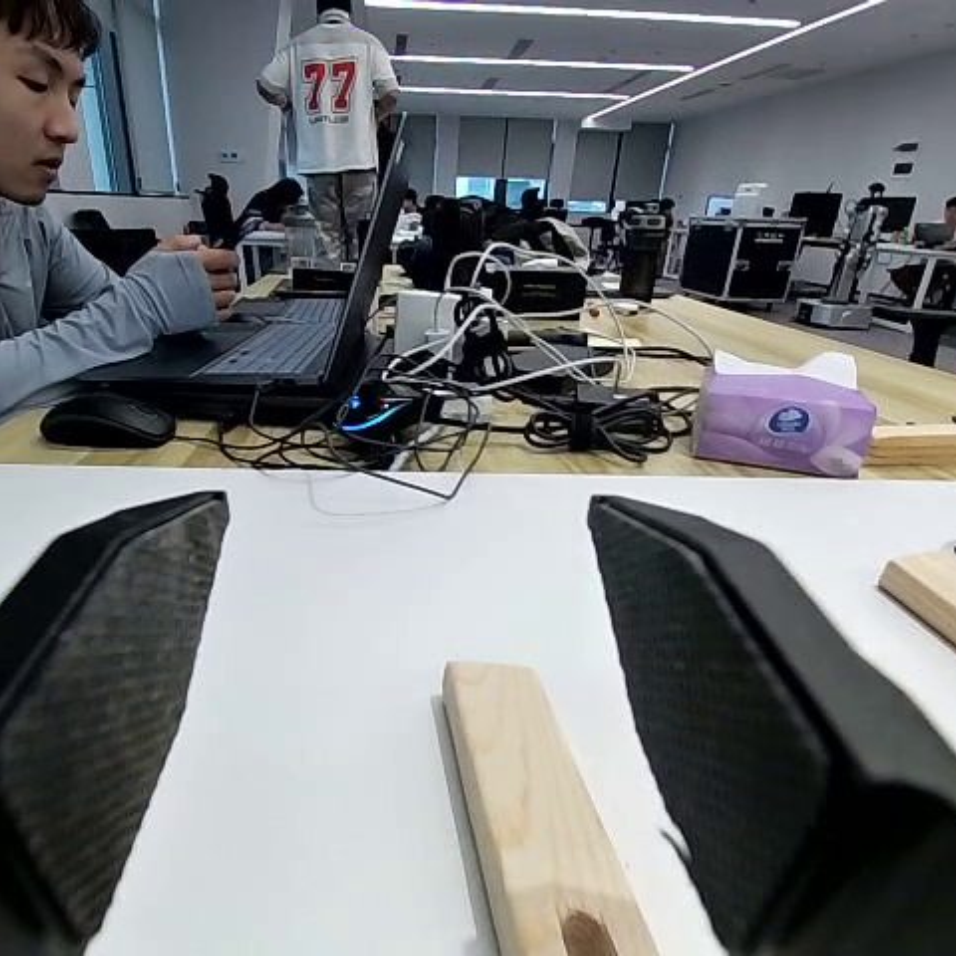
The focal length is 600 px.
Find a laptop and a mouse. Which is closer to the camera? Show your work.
Laptop: pixel (285, 357), depth ≈ 64.9 cm
Mouse: pixel (100, 419), depth ≈ 49.4 cm
Depths: 49.4 < 64.9
Closer: mouse
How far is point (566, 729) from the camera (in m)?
0.233
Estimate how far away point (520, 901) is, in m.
0.154
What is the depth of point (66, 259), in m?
0.830
